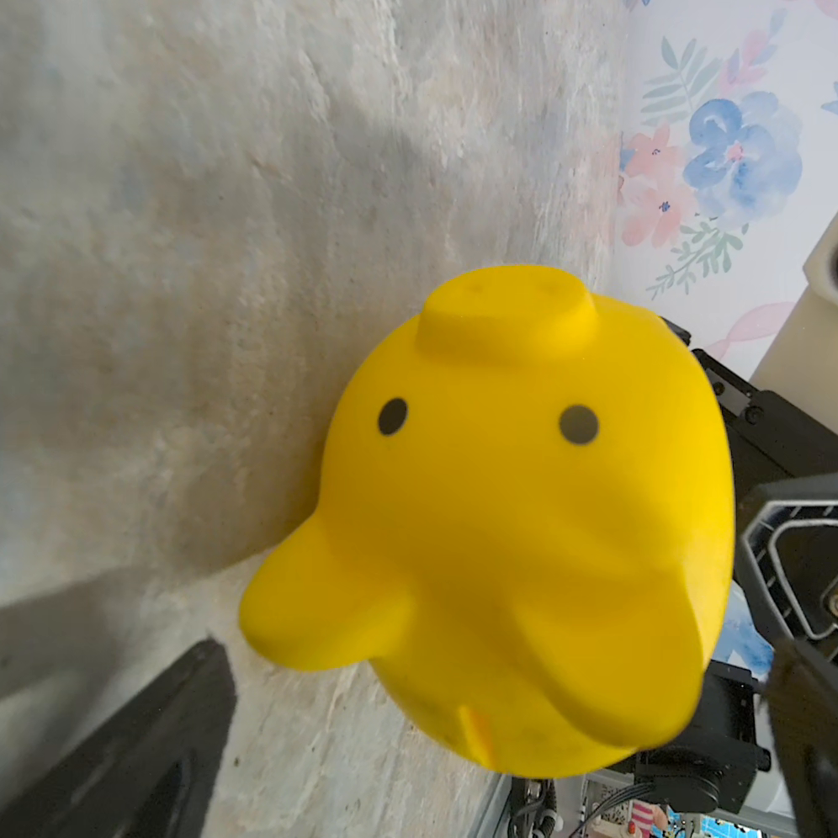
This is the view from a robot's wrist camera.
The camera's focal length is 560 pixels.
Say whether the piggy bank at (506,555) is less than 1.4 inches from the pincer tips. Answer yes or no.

Yes

